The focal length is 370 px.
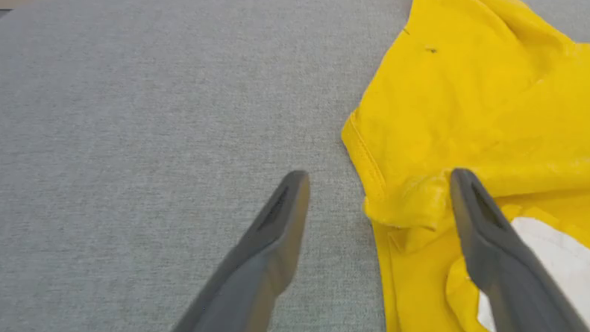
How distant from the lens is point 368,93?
214 mm

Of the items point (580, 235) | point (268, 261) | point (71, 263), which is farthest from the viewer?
point (71, 263)

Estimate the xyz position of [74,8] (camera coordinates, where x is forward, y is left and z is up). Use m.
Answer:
(0.335, 0.184, 0.133)

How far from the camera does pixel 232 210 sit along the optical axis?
192 millimetres

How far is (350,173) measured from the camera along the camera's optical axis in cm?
19.4

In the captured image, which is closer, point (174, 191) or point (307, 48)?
point (174, 191)

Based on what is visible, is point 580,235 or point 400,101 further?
point 400,101

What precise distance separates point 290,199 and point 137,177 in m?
0.14

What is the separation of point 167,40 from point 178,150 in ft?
0.35

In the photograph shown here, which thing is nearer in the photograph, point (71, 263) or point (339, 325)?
point (339, 325)

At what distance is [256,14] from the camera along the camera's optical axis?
0.30 meters

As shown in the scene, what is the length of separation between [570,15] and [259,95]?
269mm

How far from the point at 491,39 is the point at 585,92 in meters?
0.07

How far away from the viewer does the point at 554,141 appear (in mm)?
184

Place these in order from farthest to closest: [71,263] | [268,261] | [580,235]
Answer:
1. [71,263]
2. [580,235]
3. [268,261]

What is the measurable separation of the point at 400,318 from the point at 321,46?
0.19 m

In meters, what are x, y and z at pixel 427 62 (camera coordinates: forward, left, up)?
(0.229, -0.087, 0.070)

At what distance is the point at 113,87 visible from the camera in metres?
0.26

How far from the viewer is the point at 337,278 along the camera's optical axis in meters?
0.17

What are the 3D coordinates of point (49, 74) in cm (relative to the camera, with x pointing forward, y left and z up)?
(27.7, 16.6, 6.3)

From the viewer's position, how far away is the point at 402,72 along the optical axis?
0.23 metres

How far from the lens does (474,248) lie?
7.9 cm

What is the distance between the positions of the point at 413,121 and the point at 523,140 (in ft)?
0.21
